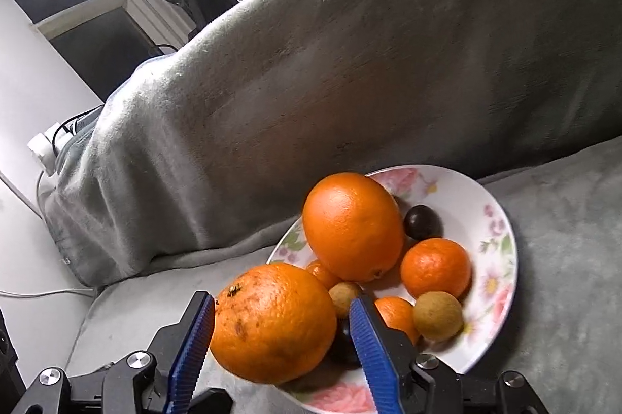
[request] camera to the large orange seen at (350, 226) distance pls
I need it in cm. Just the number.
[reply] 17.9
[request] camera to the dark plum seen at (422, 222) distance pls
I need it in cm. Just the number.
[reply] 18.8
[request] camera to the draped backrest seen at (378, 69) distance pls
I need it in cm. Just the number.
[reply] 17.2
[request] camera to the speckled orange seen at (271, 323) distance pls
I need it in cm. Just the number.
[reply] 14.1
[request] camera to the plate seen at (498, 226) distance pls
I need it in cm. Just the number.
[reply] 14.5
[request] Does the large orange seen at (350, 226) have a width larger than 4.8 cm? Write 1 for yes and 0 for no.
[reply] 1
